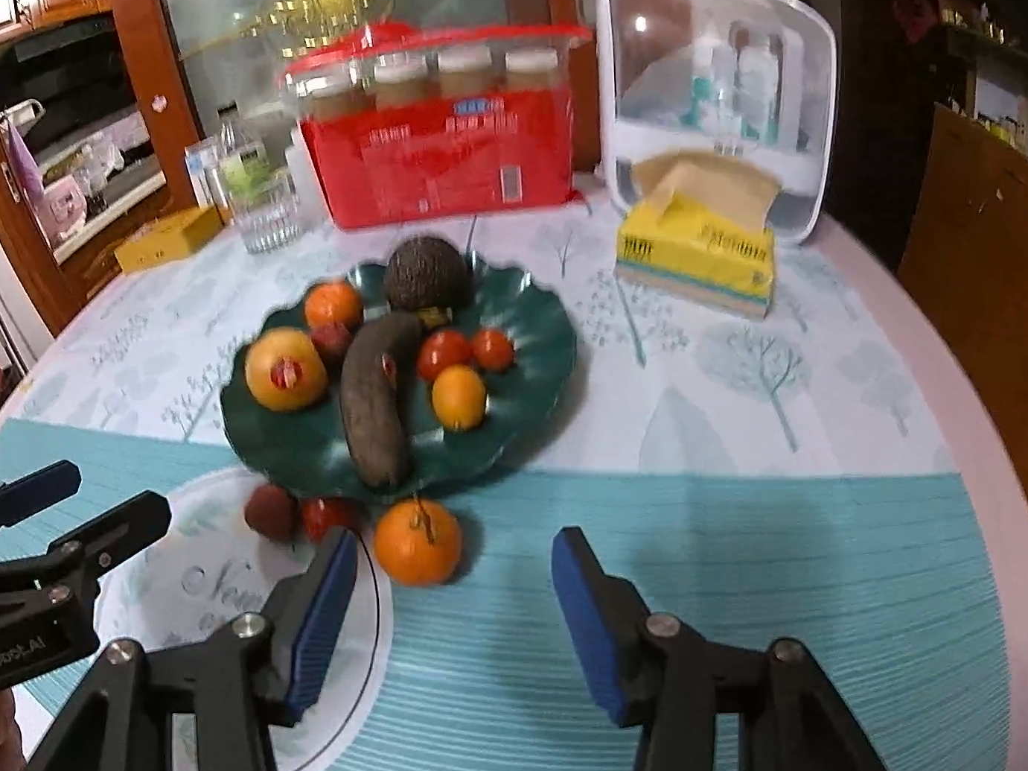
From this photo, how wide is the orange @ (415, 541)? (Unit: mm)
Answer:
approx. 40 mm
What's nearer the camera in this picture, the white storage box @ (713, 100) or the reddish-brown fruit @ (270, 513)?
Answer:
the reddish-brown fruit
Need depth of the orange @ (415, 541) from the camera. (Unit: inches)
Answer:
approx. 7.5 in
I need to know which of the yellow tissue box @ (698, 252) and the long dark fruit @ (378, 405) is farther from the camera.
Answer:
the yellow tissue box
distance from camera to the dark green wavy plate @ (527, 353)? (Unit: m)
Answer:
approx. 0.291 m
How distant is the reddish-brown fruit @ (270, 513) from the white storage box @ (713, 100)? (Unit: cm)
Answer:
approx. 56.5 cm
